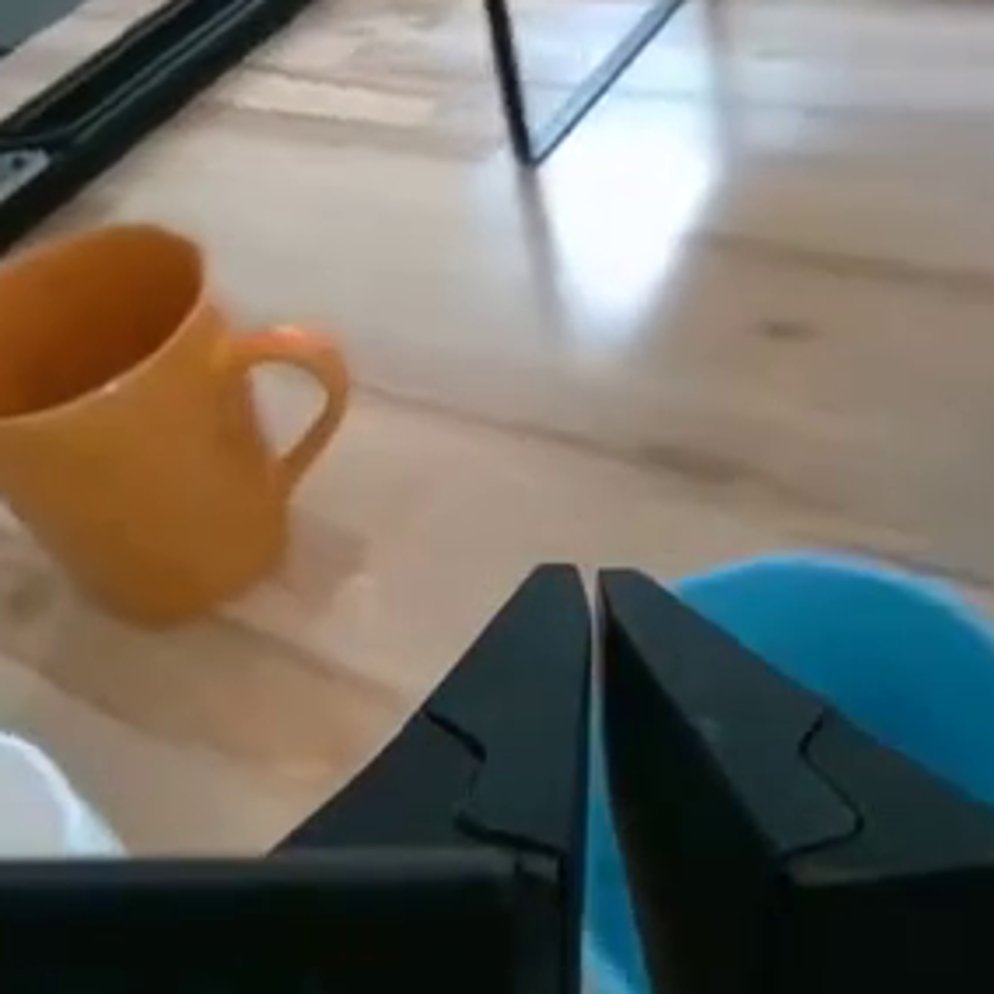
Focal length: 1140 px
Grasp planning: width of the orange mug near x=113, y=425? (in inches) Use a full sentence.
From the image, the width of the orange mug near x=113, y=425 is estimated at 3.1 in.
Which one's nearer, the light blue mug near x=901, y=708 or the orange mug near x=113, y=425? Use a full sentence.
Of the light blue mug near x=901, y=708 and the orange mug near x=113, y=425, the one in front from the camera's view is the light blue mug.
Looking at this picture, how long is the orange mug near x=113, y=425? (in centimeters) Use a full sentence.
The estimate for the length of the orange mug near x=113, y=425 is 11.8 cm.
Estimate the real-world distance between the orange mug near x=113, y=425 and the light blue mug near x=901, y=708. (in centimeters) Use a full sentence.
As the crow flies, the orange mug near x=113, y=425 to the light blue mug near x=901, y=708 is 19.7 cm.
